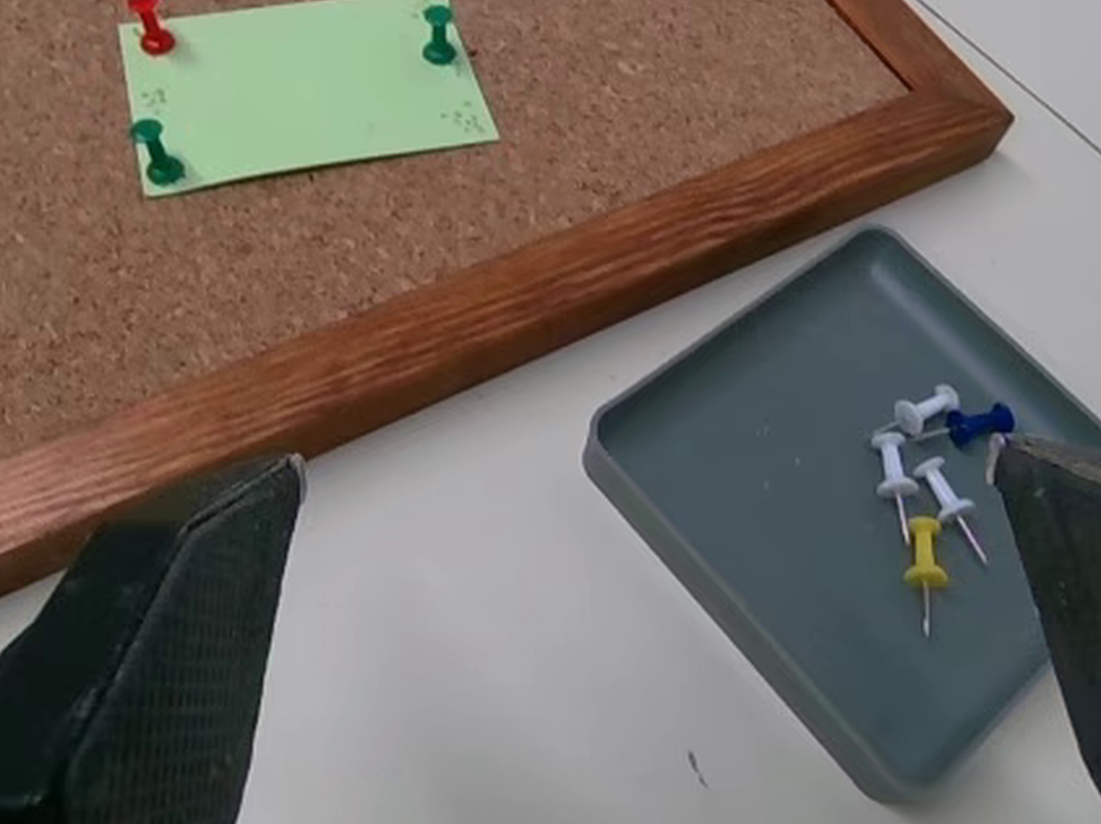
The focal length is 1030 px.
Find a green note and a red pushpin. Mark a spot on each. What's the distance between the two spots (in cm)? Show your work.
Green note: pixel (285, 87), depth: about 22.5 cm
Red pushpin: pixel (157, 40), depth: about 22.5 cm
Difference in the image plane: about 3.1 cm
Depth difference = 22.5 - 22.5 = 0.0 cm
Straight-line distance = sqrt(difference in the image plane^2 + depth difference^2) = sqrt(3.1^2 + 0.0^2) = 3.1 cm
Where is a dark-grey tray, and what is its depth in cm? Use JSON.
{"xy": [737, 462], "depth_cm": 20.3}
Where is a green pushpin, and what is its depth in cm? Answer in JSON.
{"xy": [163, 170], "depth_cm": 20.9}
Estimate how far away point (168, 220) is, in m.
0.205
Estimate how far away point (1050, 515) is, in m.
0.090
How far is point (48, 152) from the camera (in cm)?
21.0
